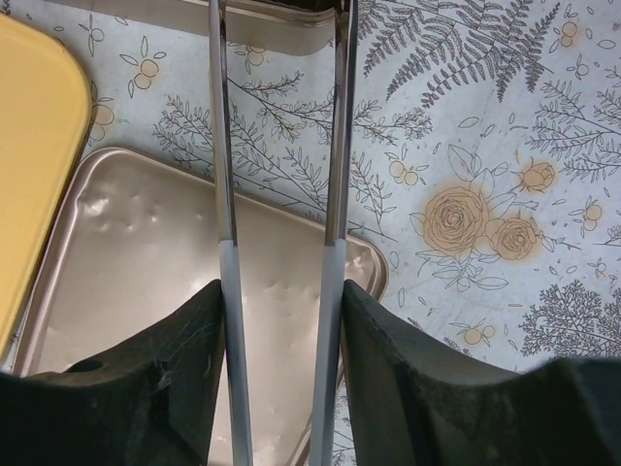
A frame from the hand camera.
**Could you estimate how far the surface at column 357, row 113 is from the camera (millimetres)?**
That's 242 millimetres.

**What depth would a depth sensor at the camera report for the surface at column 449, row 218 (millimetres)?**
It's 260 millimetres away.

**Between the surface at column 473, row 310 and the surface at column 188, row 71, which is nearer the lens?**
The surface at column 188, row 71.

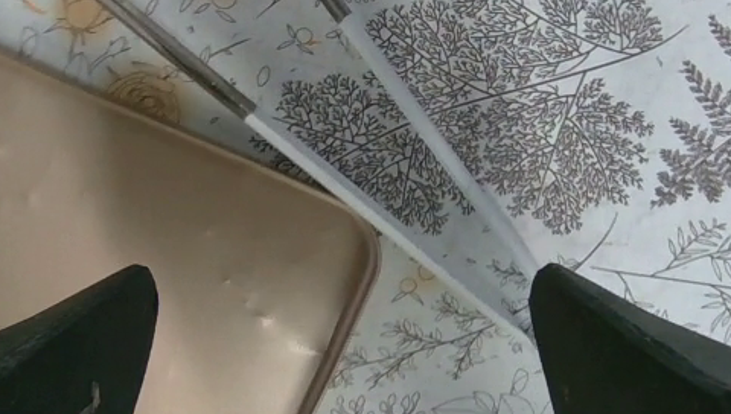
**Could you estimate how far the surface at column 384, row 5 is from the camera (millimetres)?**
That's 231 millimetres.

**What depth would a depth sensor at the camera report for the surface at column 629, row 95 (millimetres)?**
It's 243 millimetres away.

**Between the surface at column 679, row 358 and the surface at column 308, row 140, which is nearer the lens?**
The surface at column 679, row 358.

